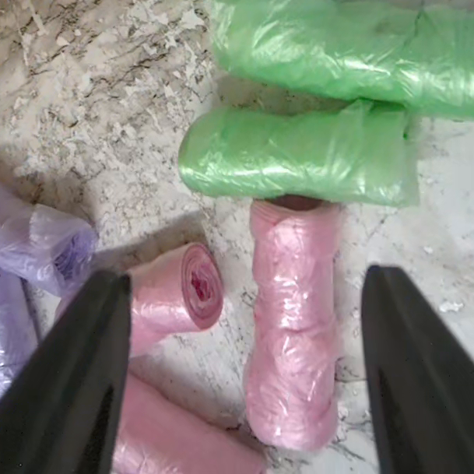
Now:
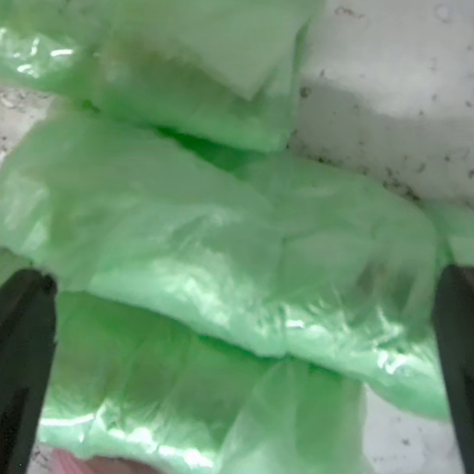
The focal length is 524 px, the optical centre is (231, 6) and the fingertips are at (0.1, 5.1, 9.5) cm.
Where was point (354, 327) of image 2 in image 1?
[384, 62]
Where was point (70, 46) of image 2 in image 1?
out of view
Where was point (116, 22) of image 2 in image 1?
out of view
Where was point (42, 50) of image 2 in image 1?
out of view
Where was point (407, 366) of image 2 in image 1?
[426, 82]
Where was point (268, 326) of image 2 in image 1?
[338, 70]
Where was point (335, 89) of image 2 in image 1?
out of view
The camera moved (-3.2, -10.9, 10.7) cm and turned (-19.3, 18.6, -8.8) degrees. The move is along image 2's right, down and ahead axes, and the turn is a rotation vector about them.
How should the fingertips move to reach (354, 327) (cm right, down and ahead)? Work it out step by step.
Match in image 1: (384, 62)
Lens distortion: small
Corrected for the turn = (384, 62) rotated by (19.3, -18.6, 8.8) degrees = (213, -107)
Shift in y = -107 - 327 = -434 px
Pixels from centre = -107 - 6 = -113 px
Depth = (focal length * move down - pixels from centre * move ahead) / shift = (524 * (-10.9) - (-113) * 10.7) / (-434) = (-5711.6 - (-1209.1)) / (-434) = -4502.5 / (-434) = 10.4 cm
Right of the camera ≈ 2.4 cm
Down from the camera ≈ 6.0 cm
From the fingertips = (right, down, depth) - fingertips = (2.4, 6.0, 10.4) - (0.1, 5.1, 9.5) = (2.3, 0.9, 0.9) cm
If I closed now, would that point be between the fingertips? maybe
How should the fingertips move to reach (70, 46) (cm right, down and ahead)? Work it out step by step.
Match in image 1: out of view, so can't triangulate
Depth ≈ 9.3 cm
Right of the camera = (x - centre x) * depth / focal length = (70 - 231) * 9.3 / 524 = -2.9 cm
Down from the camera = (y - centre y) * depth / focal length = (46 - 6) * 9.3 / 524 = 0.7 cm
From the fingertips = (right, down, depth) - fingertips = (-2.9, 0.7, 9.3) - (0.1, 5.1, 9.5) = (-3.0, -4.4, -0.2) cm
If I closed now, would that point be between the fingertips? no
